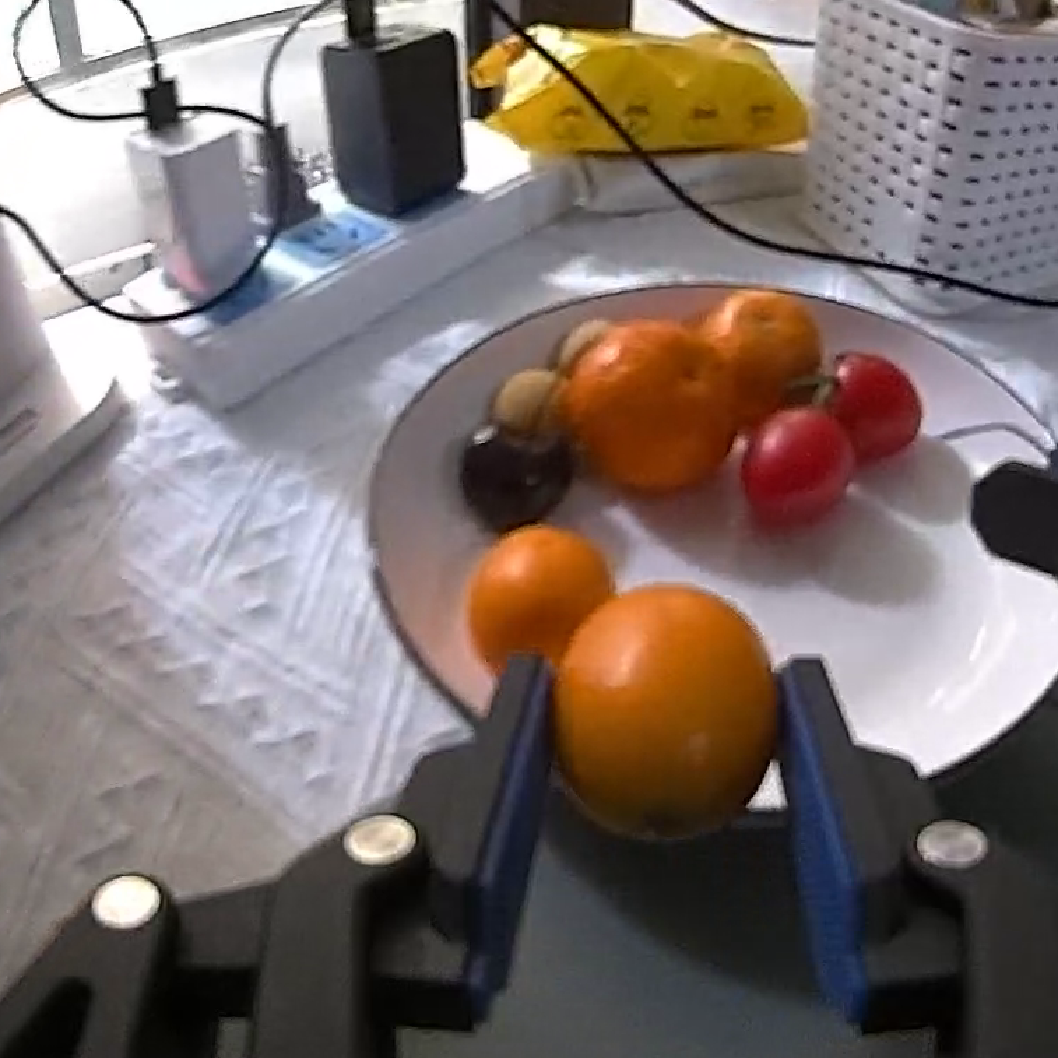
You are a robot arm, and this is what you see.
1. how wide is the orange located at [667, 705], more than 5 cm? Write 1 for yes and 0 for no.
0
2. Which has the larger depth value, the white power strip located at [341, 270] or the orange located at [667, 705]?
The white power strip, I'd say.
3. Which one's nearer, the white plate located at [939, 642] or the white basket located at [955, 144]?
the white plate
